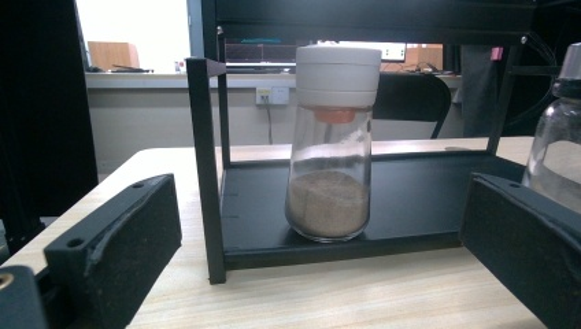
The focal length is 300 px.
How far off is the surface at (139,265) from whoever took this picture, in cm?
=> about 7cm
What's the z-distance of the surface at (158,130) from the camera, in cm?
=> about 159cm
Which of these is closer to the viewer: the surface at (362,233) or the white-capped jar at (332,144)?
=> the white-capped jar at (332,144)
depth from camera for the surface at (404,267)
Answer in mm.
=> about 250mm
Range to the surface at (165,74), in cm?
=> about 152cm
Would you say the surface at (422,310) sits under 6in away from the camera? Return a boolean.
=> false
